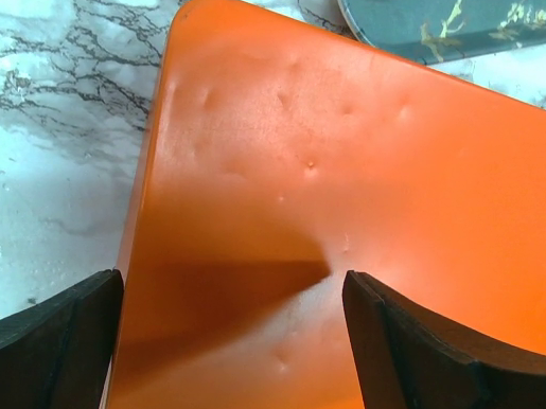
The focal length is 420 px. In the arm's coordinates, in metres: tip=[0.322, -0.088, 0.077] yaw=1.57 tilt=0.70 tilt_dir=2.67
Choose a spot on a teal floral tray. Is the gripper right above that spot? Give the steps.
Teal floral tray: pixel (452, 14)
Spot straight below the gripper: (232, 281)
Error right in the image ≈ 0.139 m
Error up in the image ≈ 0.108 m
Image right, in the arm's axes = (cos(yaw), sin(yaw)) = (cos(1.57), sin(1.57)) = (0.001, 1.000)
Image up, in the arm's axes = (-sin(yaw), cos(yaw)) = (-1.000, 0.001)
Move = error right × image right + error up × image up = 0.139 × (0.001, 1.000) + 0.108 × (-1.000, 0.001) = (-0.108, 0.139) m
Target = tip + move = (0.322, -0.088) + (-0.108, 0.139) = (0.214, 0.051) m
Length of the move = √((-0.108)² + 0.139²) = 0.176 m
Lined up (within 0.02 m)? 0.176 ≥ 0.02, so no
